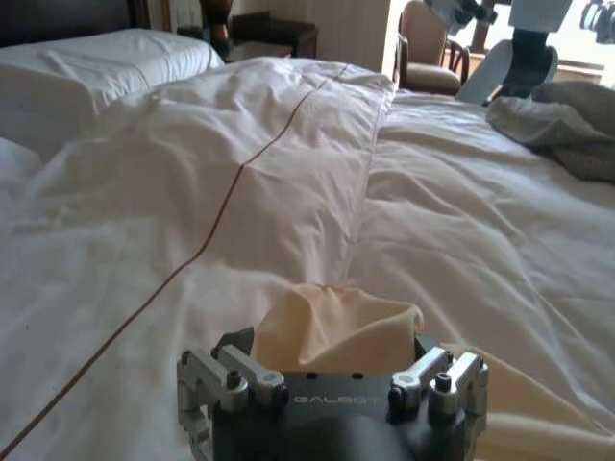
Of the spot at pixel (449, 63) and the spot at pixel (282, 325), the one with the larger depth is the spot at pixel (449, 63).
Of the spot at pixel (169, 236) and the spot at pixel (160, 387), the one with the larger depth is the spot at pixel (169, 236).
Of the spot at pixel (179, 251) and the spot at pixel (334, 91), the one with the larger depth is the spot at pixel (334, 91).
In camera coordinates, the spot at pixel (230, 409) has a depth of 5 in.
